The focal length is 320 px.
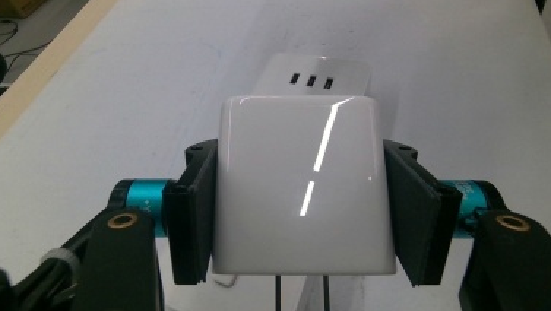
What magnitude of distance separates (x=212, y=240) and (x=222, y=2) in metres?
0.384

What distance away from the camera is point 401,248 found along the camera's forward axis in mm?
84

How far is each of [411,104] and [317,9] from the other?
0.169 m

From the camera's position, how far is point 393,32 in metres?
0.318

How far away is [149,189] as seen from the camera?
83 mm

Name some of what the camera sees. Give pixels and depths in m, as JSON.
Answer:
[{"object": "white USB charger block", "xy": [298, 183], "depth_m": 0.090}]

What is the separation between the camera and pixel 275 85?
256mm

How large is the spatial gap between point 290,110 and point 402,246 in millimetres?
49

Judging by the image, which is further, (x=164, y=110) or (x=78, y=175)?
(x=164, y=110)

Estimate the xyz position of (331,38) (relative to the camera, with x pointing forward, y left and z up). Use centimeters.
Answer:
(32.7, -5.7, 12.0)

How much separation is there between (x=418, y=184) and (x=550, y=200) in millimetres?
190

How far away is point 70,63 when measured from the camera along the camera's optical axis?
376mm

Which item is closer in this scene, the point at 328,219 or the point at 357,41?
the point at 328,219

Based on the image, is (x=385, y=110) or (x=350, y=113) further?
(x=385, y=110)

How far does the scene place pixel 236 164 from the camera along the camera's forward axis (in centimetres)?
9.2

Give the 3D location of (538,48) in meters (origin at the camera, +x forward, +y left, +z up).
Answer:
(0.278, -0.227, 0.092)

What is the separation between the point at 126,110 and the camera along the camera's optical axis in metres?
0.312

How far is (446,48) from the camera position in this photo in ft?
0.965
